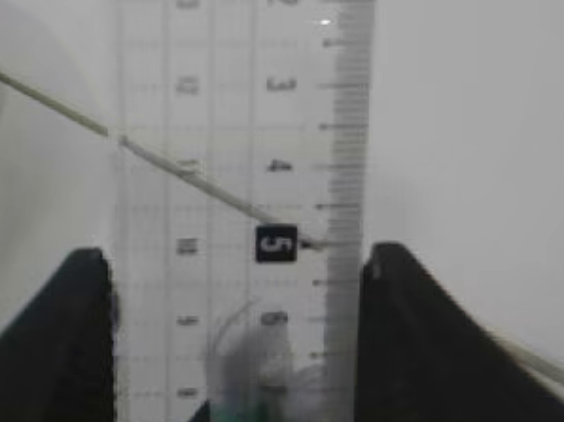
In the real scene, the point at (14, 52) and the point at (411, 105) are separated by 14.9 cm, point to point.
A string stretched from the point at (423, 93) to the point at (88, 396) would measure 25.6 cm.
The Euclidean distance from the point at (169, 320) to the point at (99, 352) measures 3.5 cm.
The point at (423, 93) is more remote from the camera than the point at (88, 396) by 23.8 cm.
The range from the camera to the point at (415, 252) is 29.9 cm.
The camera depth at the point at (14, 52) is 34.2 cm.
The camera sees the point at (169, 320) at a depth of 14.0 cm.
The camera depth at the point at (99, 352) is 10.5 cm.
